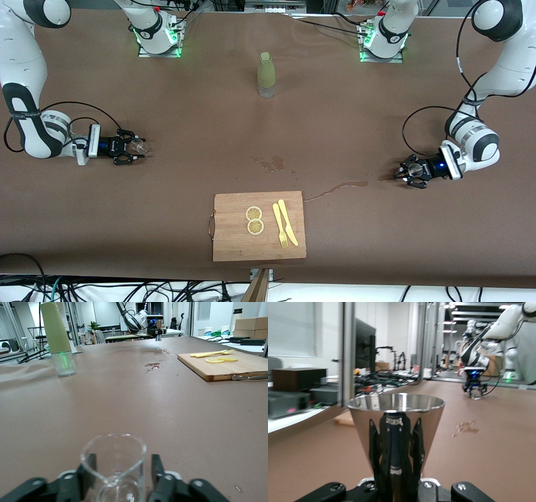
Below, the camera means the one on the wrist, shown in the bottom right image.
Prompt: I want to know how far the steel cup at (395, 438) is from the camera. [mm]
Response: roughly 90mm

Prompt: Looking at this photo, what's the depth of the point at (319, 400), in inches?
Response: roughly 28.7in

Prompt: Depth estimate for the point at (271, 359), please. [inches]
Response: roughly 78.5in

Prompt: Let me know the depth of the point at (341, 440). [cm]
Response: roughly 43.5cm

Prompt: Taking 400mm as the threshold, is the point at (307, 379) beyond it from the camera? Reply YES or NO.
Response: YES

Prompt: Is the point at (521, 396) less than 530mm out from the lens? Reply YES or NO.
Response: NO

